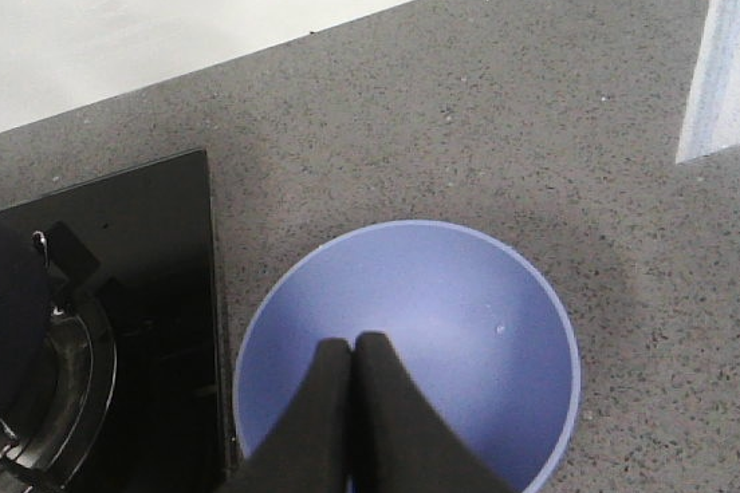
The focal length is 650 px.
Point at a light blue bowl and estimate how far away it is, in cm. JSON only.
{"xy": [479, 330], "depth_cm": 34.0}
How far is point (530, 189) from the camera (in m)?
0.412
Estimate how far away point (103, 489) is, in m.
0.348
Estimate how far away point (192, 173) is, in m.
0.483
